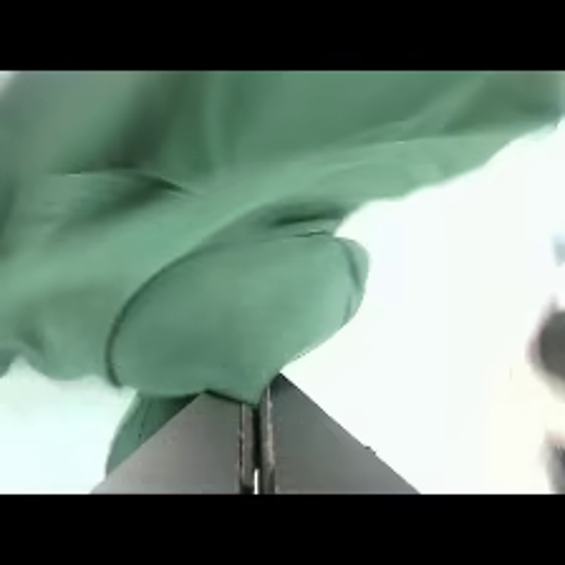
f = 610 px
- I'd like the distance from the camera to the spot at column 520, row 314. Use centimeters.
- That's 64.9 cm.
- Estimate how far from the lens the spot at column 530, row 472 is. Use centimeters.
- I'd estimate 63.4 cm.
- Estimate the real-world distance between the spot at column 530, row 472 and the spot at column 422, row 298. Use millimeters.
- approx 233 mm
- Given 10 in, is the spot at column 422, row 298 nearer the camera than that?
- no
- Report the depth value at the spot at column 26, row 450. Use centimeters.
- Its depth is about 38.2 cm.
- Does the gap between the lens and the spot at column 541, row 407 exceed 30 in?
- no
